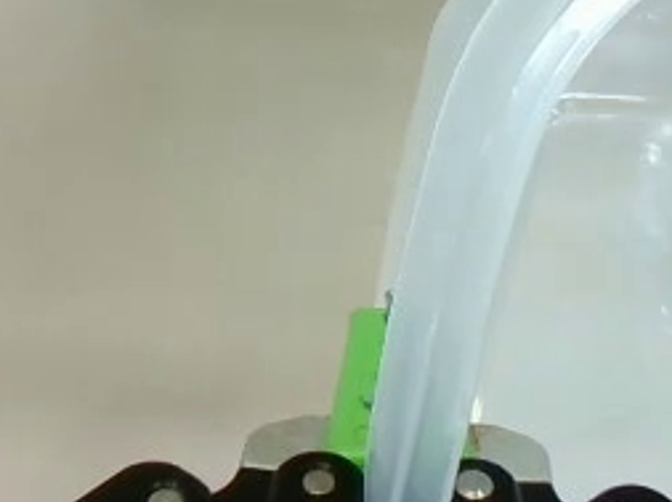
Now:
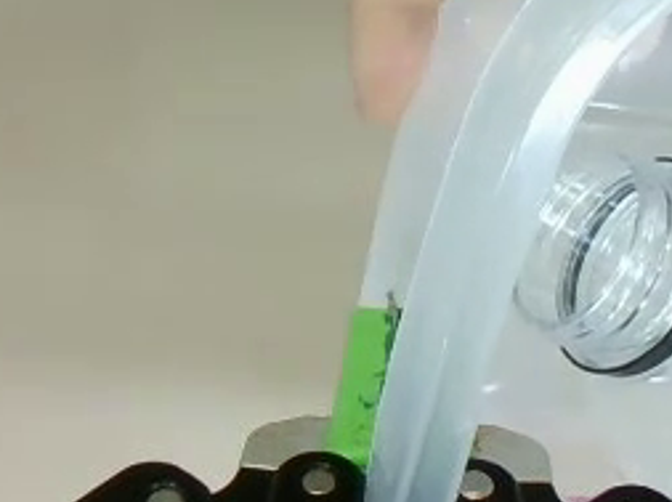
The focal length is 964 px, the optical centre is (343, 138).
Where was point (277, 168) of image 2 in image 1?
out of view
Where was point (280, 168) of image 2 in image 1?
out of view
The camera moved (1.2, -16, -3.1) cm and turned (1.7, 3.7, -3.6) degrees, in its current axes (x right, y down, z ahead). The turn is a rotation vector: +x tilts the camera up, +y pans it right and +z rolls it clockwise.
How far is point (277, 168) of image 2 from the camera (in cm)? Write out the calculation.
Match in image 1: out of view, so can't triangulate
Depth by eye ≈ 34.9 cm
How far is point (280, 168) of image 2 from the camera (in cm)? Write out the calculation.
Match in image 1: out of view, so can't triangulate
Depth by eye ≈ 34.9 cm
